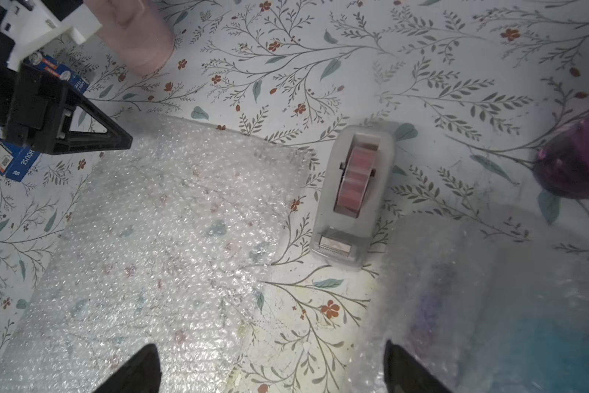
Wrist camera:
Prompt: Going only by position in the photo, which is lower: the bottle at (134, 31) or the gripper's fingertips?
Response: The gripper's fingertips.

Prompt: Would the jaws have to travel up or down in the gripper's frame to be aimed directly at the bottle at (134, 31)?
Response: up

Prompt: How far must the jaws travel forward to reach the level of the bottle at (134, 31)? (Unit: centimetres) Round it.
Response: 35

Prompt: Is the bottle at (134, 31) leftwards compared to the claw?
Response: Yes.

